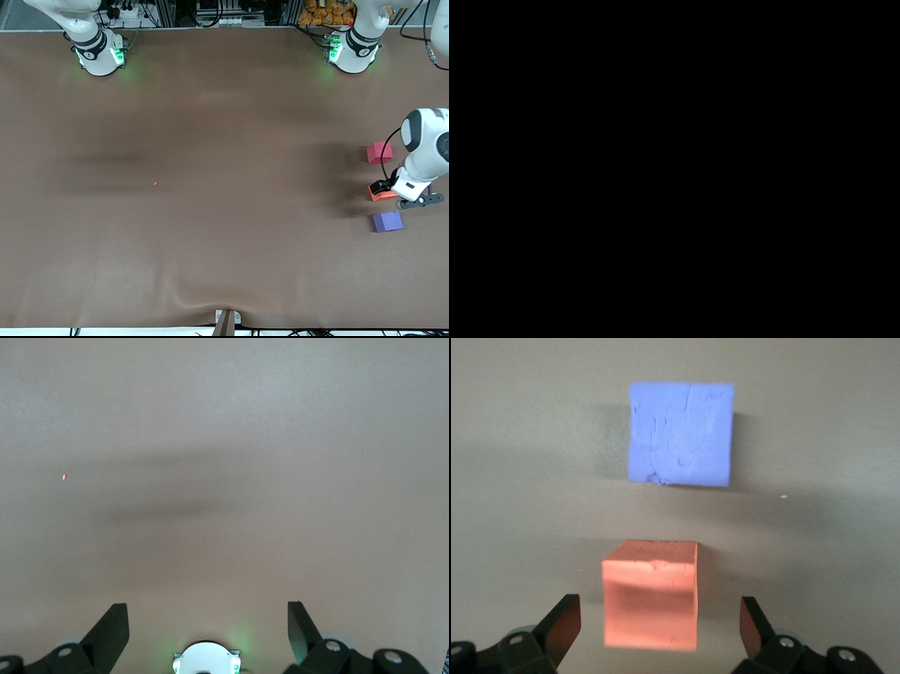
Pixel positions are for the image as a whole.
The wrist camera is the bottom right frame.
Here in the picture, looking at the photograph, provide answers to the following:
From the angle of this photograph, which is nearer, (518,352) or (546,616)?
(546,616)

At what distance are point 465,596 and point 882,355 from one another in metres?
0.399

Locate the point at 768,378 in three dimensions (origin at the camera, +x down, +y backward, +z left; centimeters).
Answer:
(-10.0, -20.6, -6.9)

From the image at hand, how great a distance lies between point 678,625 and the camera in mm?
176

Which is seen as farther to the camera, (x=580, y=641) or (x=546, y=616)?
(x=580, y=641)

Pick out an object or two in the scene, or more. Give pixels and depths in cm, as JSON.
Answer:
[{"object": "purple-blue cube", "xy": [681, 432], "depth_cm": 16.2}, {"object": "orange block", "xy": [651, 594], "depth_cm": 17.5}]

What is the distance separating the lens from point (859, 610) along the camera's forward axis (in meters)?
0.226

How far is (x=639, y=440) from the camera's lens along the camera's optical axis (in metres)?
0.162

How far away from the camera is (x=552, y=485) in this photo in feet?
0.750

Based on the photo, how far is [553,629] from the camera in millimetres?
119

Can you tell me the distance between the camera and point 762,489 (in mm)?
218

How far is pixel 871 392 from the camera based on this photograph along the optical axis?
0.664ft

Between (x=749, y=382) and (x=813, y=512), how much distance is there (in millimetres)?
115

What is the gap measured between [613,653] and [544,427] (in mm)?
207

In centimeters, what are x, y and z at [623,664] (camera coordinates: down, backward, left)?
(14.3, -24.8, 5.0)

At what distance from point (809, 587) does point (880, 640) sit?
0.250ft

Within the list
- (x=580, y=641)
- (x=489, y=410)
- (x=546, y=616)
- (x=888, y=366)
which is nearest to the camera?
(x=546, y=616)

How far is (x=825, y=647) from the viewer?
232mm
